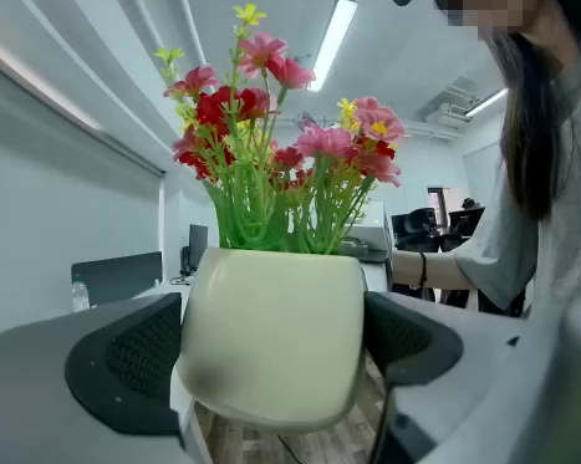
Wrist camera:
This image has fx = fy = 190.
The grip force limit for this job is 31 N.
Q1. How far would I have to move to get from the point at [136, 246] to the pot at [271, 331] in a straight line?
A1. 167.9 centimetres

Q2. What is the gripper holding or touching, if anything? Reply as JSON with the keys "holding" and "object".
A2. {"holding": true, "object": "cream pot with flowers"}

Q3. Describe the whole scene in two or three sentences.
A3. Two dark gripper pads hold a cream pot filled with pink, red and yellow flowers on green stems. A person with long dark hair and a light short-sleeved top stands at the right, wearing a dark band on the wrist. Behind them is a bright room with white walls, ceiling lights, dark chairs and a wood-look floor.

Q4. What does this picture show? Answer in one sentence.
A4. A gripper holds a cream pot of pink, red and yellow flowers in an office-like room, with a person standing at the right.

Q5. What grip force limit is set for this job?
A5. 31 N

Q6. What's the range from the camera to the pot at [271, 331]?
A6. 7.7 centimetres

